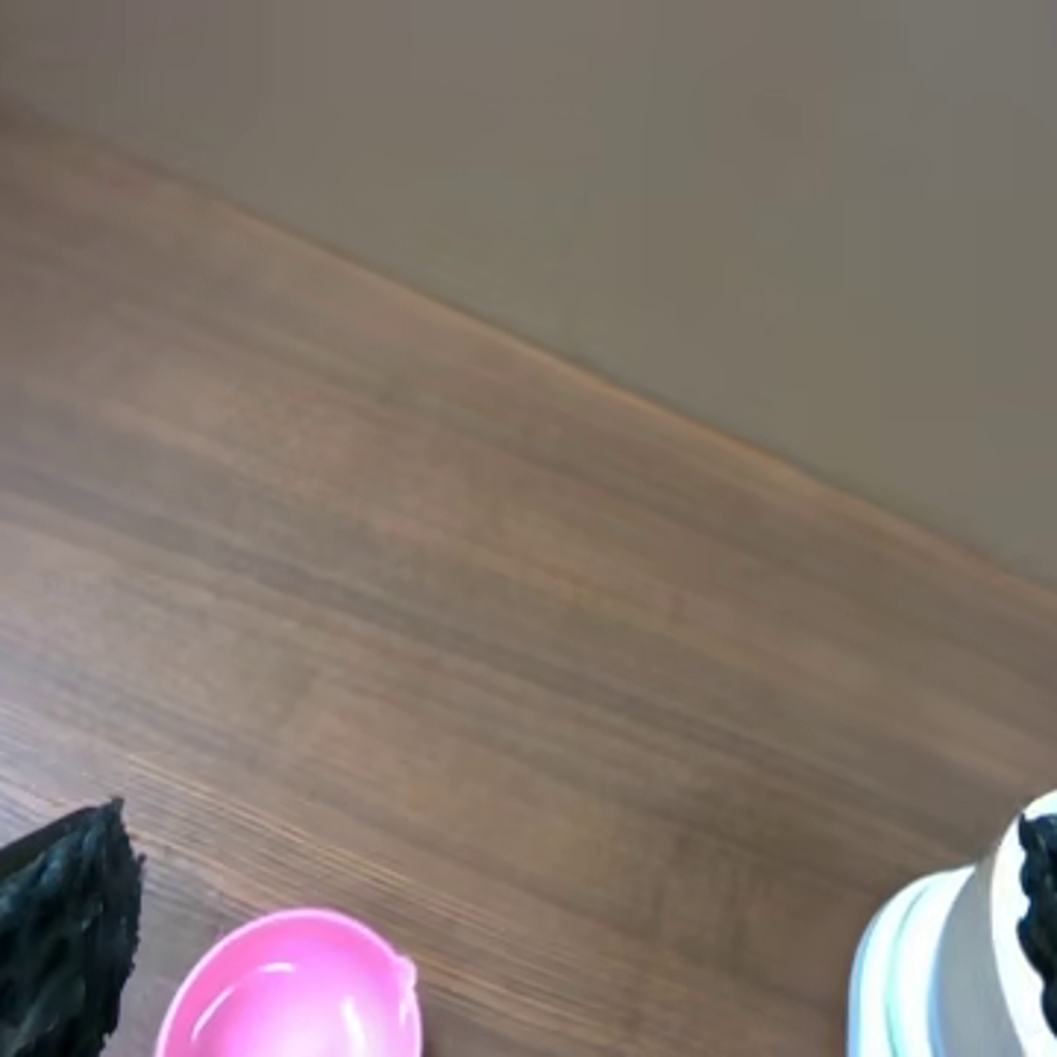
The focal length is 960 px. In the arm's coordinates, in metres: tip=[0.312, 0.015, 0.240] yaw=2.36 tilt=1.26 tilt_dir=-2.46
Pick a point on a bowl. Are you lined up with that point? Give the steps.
Bowl: pixel (988, 926)
Going straight down, the gripper lands: below the image
Offset right in the image ~ 0.185 m
Offset up in the image ~ 0.081 m
Image right, in the arm's axes = (cos(yaw), sin(yaw)) = (cos(2.36), sin(2.36)) = (-0.710, 0.704)
Image up, in the arm's axes = (-sin(yaw), cos(yaw)) = (-0.704, -0.710)
Move = offset right * image right + offset up * image up = 0.185 * (-0.710, 0.704) + 0.081 * (-0.704, -0.710) = (-0.188, 0.073) m
Goal = tip + move = (0.312, 0.015) + (-0.188, 0.073) = (0.124, 0.088) m
Distance to move = sqrt((-0.188)**2 + 0.073**2) = 0.202 m
Lined up (within 0.02 m)? 0.202 >= 0.02, so no
